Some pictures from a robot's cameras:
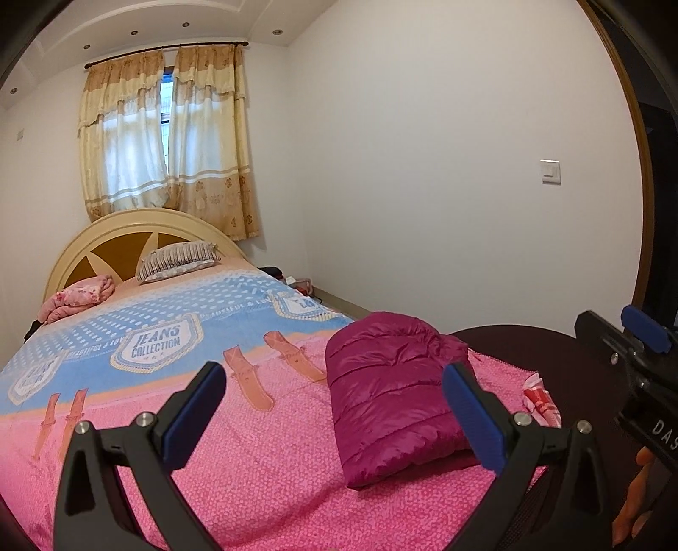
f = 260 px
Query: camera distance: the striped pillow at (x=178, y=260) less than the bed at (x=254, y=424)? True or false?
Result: false
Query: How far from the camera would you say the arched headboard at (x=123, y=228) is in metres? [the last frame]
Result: 1.38 m
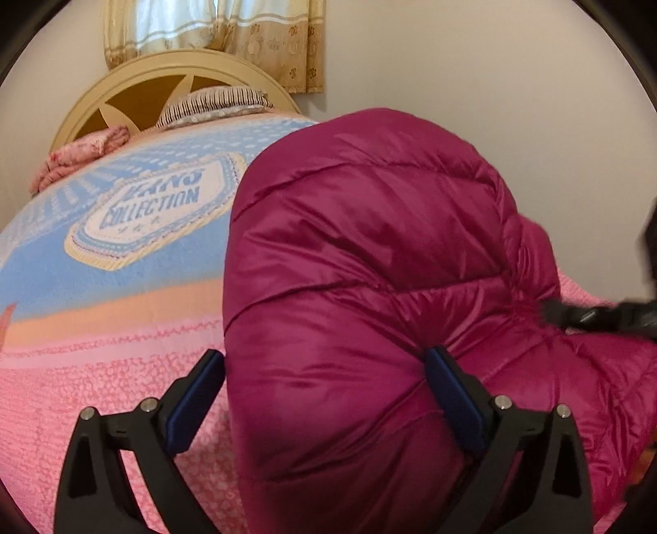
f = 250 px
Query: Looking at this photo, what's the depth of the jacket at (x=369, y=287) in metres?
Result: 0.11 m
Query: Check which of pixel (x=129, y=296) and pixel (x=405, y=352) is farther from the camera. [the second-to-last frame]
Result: pixel (x=129, y=296)
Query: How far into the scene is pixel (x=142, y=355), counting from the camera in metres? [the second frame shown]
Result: 0.13 m
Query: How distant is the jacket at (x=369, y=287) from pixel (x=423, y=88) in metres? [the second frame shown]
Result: 1.60 m
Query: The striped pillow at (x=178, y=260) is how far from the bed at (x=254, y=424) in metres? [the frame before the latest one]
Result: 1.45 m
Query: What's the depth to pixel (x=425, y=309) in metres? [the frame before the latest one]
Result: 1.50 m
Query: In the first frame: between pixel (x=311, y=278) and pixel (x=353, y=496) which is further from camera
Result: pixel (x=311, y=278)
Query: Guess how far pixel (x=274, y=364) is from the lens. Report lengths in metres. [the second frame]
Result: 0.09 m
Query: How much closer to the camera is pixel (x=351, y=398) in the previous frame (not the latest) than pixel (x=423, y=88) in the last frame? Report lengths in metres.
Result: 0.77 m
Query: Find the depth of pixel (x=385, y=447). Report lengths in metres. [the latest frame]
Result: 0.08 m
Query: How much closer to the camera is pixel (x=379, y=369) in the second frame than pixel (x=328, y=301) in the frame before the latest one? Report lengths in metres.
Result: 2.14 m
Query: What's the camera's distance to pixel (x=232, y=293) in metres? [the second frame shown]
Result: 0.12 m
